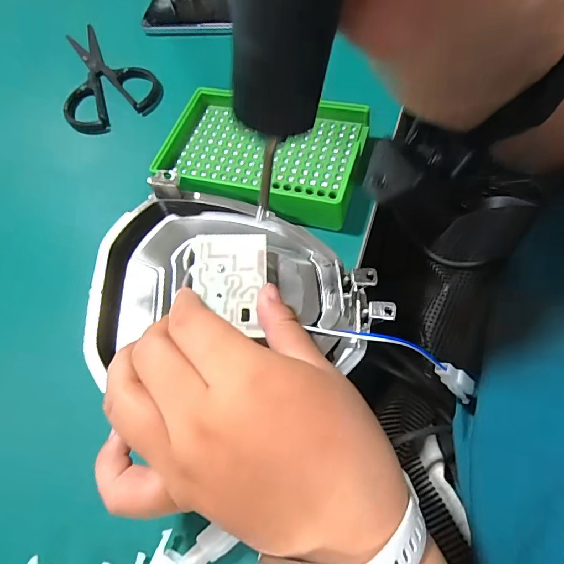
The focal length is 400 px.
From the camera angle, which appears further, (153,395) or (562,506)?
(562,506)

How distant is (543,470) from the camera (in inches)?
7.74

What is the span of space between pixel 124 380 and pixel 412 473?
232 millimetres

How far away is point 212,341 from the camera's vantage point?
16.1 cm

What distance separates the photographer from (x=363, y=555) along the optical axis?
0.476ft

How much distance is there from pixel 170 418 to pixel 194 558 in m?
0.075

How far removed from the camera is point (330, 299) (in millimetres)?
226

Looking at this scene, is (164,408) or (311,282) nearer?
(164,408)

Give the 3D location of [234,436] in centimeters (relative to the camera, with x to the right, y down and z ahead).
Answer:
(-1.7, 5.6, 14.5)

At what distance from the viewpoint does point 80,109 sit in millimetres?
374

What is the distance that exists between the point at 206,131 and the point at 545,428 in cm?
29.2

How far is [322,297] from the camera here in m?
0.229

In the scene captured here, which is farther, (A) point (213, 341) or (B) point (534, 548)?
(B) point (534, 548)

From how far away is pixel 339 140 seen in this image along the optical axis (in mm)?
290

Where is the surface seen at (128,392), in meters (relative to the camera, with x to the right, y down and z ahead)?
(-0.062, 0.044, 0.161)

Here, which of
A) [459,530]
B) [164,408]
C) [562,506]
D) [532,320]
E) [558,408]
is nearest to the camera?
[164,408]

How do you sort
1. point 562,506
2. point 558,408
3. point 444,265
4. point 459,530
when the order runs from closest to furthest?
1. point 562,506
2. point 558,408
3. point 459,530
4. point 444,265

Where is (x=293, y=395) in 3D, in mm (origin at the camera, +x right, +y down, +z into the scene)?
(4, 42, 149)

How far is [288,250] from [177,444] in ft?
0.429

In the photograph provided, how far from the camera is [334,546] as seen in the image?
0.147 m

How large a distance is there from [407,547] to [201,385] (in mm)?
98

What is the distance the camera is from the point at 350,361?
220mm

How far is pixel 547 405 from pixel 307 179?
19.3cm
